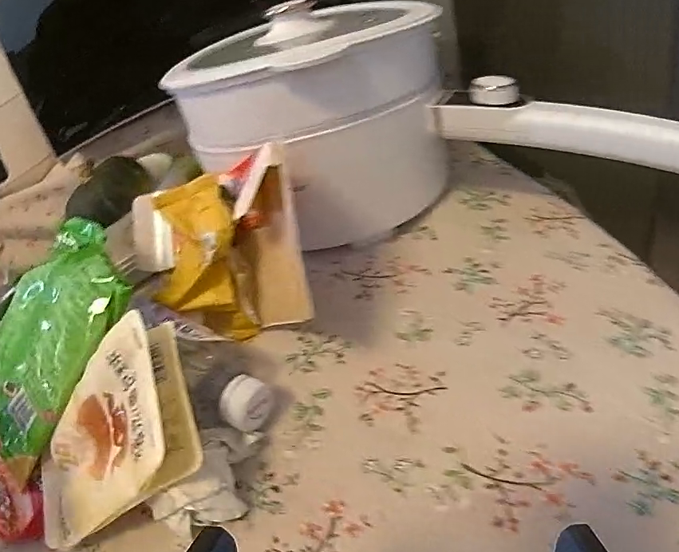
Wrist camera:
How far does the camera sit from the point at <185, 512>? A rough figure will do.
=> The z-distance from the camera to the point at <185, 512> is 23 cm.
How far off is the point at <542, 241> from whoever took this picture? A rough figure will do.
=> The range from the camera to the point at <542, 241> is 38 cm.
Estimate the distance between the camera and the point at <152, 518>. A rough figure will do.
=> The range from the camera to the point at <152, 518> is 27 cm.
